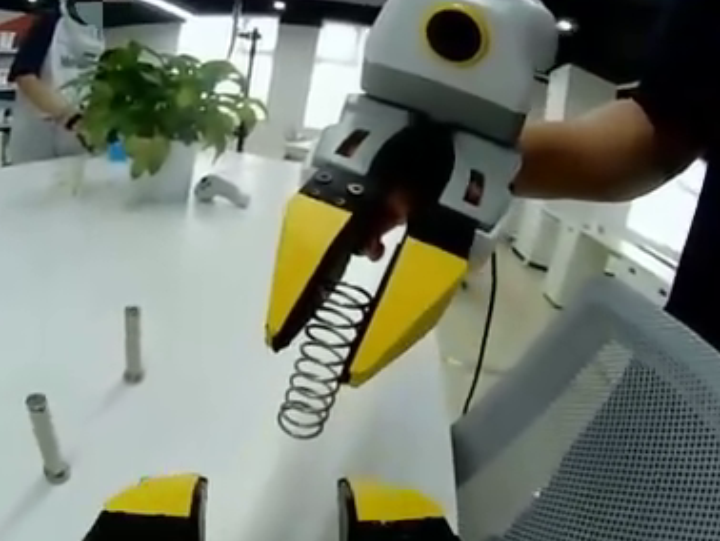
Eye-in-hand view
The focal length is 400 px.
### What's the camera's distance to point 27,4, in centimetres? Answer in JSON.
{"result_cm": 292.1}

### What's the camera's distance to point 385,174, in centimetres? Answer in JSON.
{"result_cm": 15.4}

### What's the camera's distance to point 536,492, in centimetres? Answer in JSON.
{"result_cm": 22.2}

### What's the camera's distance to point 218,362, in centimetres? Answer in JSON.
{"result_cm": 29.8}

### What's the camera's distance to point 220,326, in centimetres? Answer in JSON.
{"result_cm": 35.0}

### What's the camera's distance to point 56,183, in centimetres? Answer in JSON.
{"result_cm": 74.0}

